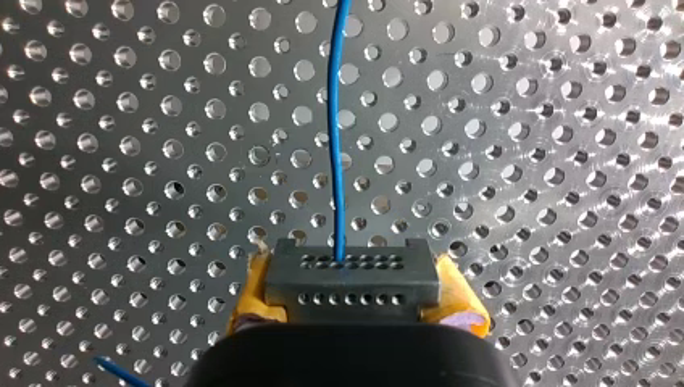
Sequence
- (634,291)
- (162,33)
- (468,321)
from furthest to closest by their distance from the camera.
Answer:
(634,291) → (162,33) → (468,321)

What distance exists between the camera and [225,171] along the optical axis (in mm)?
232

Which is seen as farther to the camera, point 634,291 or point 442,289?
point 634,291

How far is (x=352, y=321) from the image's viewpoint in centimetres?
11.7

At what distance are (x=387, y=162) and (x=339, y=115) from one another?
32mm

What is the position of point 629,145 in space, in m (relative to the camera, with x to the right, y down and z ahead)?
(0.133, -0.028, 0.227)

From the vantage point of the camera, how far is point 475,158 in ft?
0.752

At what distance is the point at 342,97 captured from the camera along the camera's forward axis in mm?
222

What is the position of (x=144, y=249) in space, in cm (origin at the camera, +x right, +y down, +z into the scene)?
(-10.0, 2.1, 24.4)

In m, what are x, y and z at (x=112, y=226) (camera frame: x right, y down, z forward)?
(-0.114, 0.010, 0.241)

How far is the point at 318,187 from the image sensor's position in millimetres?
234

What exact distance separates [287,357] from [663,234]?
0.232 metres

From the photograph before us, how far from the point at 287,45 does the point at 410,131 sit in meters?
0.068

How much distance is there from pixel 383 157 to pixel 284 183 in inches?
1.93

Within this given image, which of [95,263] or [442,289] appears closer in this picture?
[442,289]

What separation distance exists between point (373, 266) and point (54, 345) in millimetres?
225

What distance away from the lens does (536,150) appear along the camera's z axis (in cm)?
22.9

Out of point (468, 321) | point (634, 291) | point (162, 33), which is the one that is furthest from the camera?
point (634, 291)

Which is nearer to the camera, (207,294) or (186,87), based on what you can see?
(186,87)

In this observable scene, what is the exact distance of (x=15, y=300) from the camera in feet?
0.830

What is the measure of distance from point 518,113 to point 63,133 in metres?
0.211

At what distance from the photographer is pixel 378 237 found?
0.799 ft

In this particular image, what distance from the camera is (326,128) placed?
0.226m
